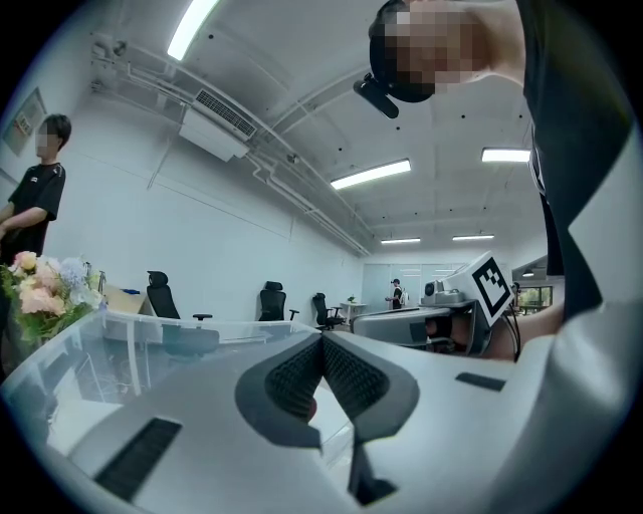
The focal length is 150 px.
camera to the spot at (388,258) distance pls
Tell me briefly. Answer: Depth: 18.1ft.
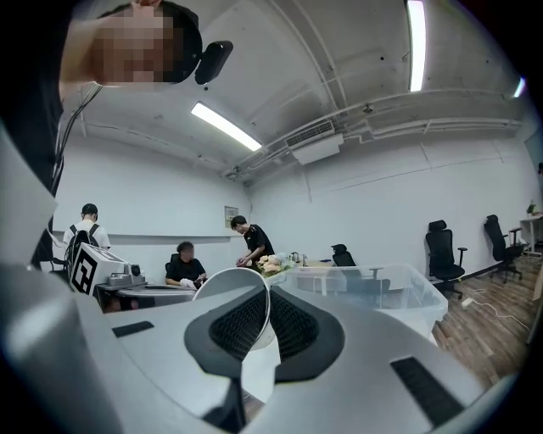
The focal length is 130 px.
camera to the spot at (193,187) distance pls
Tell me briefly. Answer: Depth: 8.0ft.
